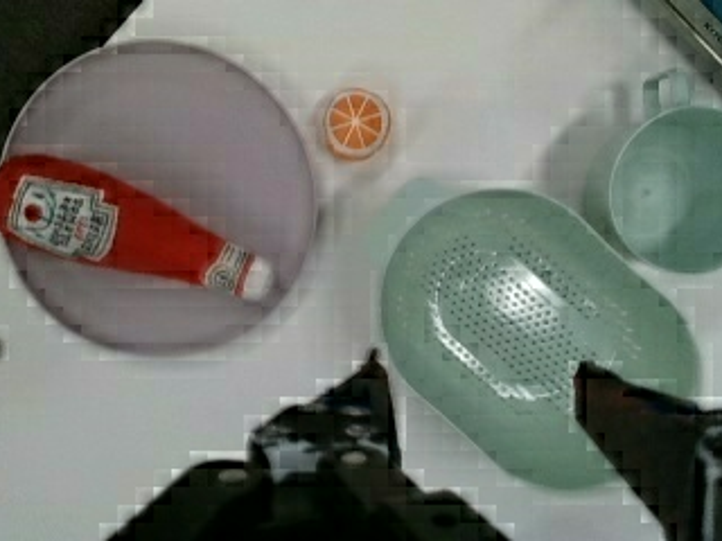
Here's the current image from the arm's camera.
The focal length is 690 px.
The z-distance from the camera to the point at (147, 488) is 57 centimetres.
From the point at (452, 143) to the point at (104, 116) it is 28 centimetres.
Taking depth into account, the point at (596, 355) and the point at (488, 316) are 9 centimetres apart.
The point at (596, 355) and the point at (348, 479) differ in depth, and the closer of them is the point at (348, 479).
From the lens, the point at (41, 467) is about 56 centimetres away.
As the crow flies, the point at (348, 479) to the point at (147, 488) is 51 centimetres.
